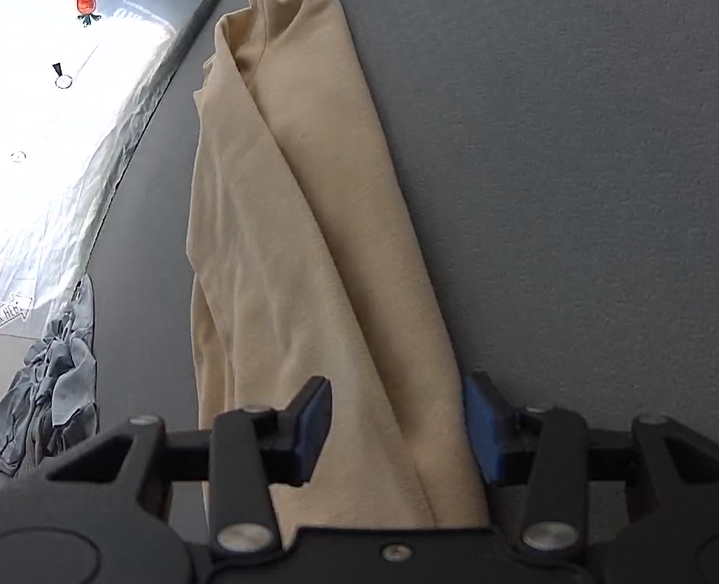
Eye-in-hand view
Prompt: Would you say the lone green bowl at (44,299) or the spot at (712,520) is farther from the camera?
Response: Lone green bowl not visible.

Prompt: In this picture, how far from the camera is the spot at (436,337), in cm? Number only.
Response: 17.6

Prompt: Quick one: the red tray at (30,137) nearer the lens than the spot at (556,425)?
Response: No red tray visible.

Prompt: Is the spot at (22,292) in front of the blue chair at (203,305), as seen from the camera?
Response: No blue chair visible.

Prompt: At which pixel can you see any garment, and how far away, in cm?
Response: (308,229), 21.5 centimetres

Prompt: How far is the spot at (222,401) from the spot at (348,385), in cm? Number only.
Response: 14.6

